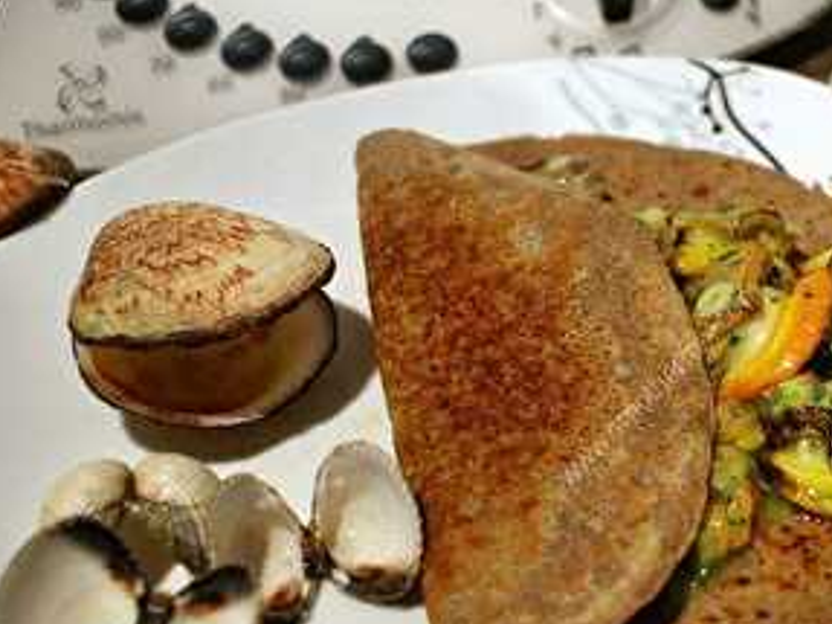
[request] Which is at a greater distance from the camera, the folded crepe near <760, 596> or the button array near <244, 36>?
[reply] The button array, by depth.
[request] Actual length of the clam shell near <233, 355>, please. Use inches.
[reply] close to 2.2 in
